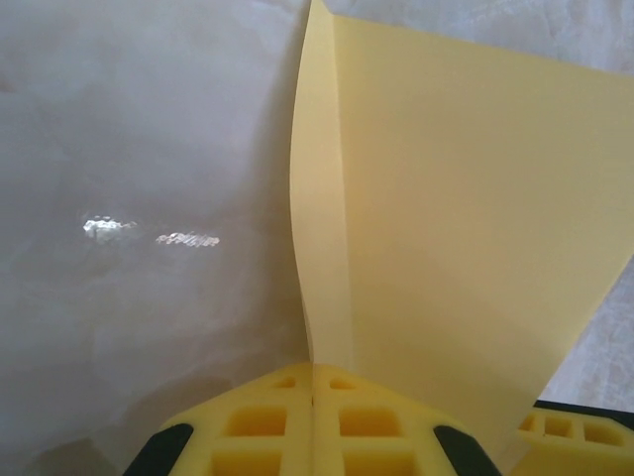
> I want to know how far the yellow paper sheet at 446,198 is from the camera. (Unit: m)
about 0.116 metres
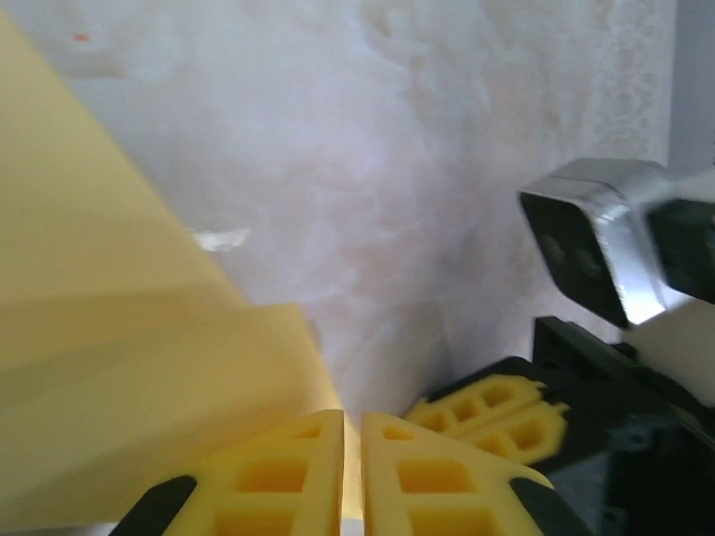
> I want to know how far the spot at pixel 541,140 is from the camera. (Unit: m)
about 0.229 metres
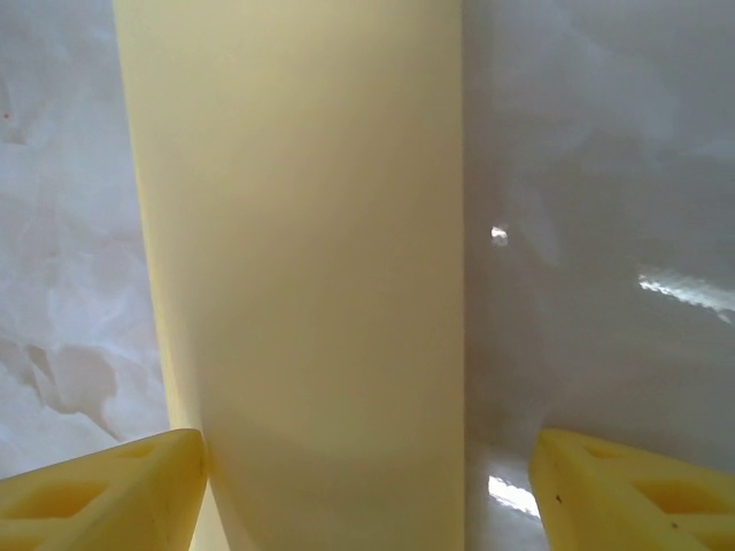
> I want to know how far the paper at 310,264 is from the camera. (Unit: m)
about 0.102 metres
